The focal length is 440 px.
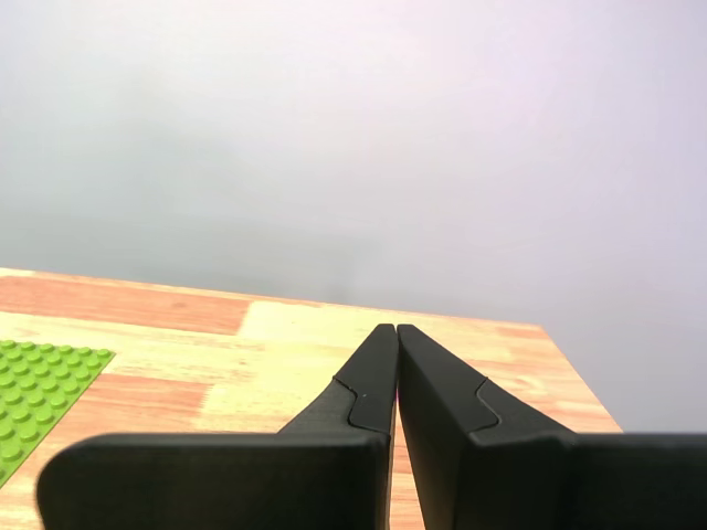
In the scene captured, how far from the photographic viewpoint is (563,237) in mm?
1048

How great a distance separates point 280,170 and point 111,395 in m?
0.71

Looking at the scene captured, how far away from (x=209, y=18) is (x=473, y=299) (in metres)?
0.86

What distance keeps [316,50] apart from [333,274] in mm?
503

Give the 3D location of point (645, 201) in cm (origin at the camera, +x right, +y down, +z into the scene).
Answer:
(66.7, -14.9, 101.2)

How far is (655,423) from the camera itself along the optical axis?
1273mm

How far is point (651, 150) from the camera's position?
96.8cm

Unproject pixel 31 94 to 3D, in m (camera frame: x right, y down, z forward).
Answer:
(-0.691, -0.358, 0.907)

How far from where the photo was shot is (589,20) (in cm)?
86.9

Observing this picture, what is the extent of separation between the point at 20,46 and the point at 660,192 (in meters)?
1.41

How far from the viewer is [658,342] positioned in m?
1.16

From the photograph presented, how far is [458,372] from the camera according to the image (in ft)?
0.25

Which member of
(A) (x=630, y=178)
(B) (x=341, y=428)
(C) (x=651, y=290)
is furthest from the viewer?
(C) (x=651, y=290)

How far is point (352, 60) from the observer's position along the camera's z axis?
2.937 ft

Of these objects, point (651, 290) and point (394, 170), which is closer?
point (394, 170)

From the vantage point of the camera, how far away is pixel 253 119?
937 mm

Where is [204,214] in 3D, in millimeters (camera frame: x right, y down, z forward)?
(-365, -118, 1019)

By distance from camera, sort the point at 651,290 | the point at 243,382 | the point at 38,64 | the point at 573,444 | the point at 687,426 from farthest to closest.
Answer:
the point at 687,426 → the point at 651,290 → the point at 38,64 → the point at 243,382 → the point at 573,444

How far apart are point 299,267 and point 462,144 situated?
47.7 cm

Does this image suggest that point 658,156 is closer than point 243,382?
No

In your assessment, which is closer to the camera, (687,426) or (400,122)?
(400,122)

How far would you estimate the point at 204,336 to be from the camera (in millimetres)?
438

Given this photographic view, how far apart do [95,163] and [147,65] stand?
0.826 feet
